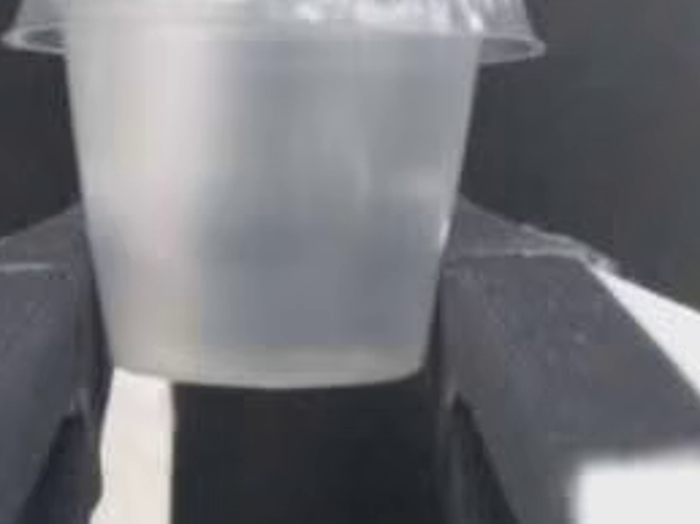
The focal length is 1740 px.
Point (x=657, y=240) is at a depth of 18.5 cm.
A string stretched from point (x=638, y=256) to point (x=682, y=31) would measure 2.7 cm.
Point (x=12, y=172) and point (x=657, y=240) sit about 6.9 cm from each other.
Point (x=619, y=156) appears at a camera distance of 18.7 cm.
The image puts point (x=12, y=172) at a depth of 18.2 cm.
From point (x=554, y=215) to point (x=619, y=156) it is 1.0 cm.
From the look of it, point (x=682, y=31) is 19.2 cm from the camera.
